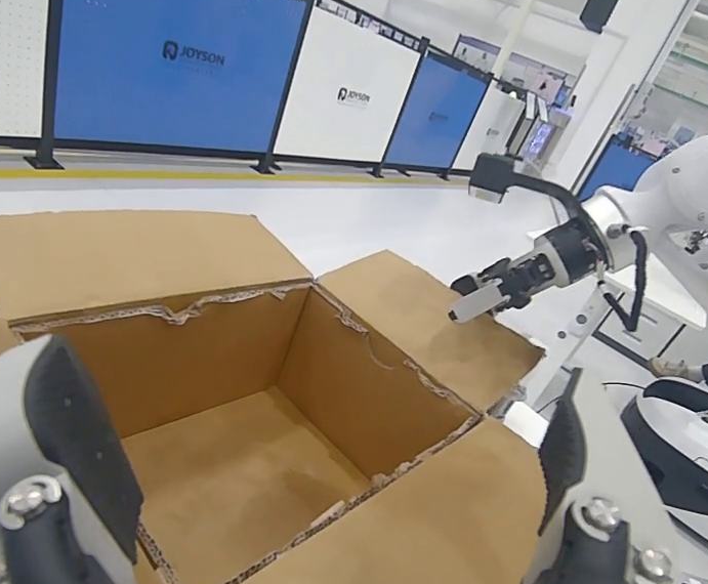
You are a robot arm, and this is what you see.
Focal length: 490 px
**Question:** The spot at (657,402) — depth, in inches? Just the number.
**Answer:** 70.8

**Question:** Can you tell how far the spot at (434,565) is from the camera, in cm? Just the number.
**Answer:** 27.3

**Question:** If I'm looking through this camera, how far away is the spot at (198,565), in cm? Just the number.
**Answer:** 37.4

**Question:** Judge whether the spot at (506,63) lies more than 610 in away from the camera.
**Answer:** nope

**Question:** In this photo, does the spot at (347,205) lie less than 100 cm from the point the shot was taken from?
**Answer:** nope

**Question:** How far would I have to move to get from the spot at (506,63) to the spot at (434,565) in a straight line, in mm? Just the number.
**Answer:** 8345

